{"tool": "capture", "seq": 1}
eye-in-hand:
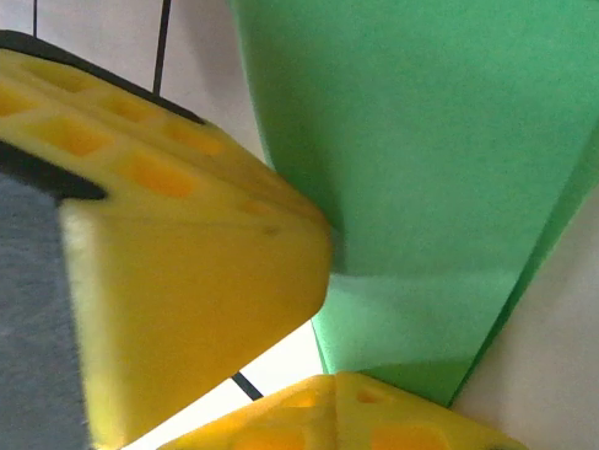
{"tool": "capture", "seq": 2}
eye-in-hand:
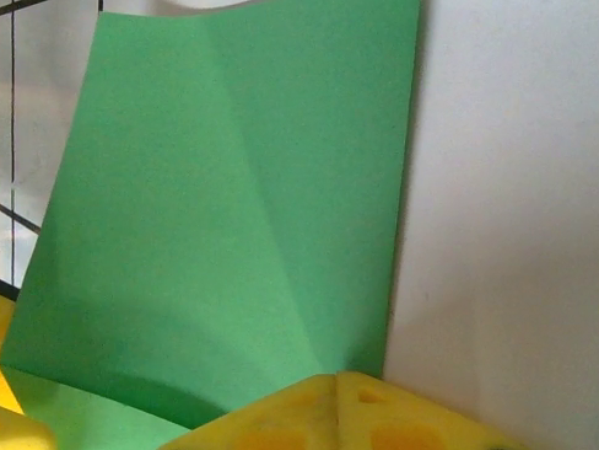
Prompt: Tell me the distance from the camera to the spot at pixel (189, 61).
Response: approx. 4.7 inches

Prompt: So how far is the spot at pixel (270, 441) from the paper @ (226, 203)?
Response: approx. 2.2 inches

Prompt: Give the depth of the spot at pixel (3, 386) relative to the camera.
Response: approx. 5.2 inches

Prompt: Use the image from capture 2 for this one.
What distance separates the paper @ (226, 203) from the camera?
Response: approx. 4.4 inches

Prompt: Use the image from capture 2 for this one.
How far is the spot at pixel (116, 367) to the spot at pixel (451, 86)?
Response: approx. 4.2 inches

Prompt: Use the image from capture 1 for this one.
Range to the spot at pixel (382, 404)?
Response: approx. 3.0 inches

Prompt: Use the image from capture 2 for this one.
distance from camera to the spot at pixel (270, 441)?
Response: approx. 2.8 inches

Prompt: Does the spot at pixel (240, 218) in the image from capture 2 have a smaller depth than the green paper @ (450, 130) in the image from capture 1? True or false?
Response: false

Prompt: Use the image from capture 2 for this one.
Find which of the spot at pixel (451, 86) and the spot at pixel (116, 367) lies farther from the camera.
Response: the spot at pixel (116, 367)

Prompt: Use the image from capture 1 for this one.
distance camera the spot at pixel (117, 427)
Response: approx. 2.5 inches

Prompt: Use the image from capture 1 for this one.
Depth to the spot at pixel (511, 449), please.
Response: approx. 2.4 inches

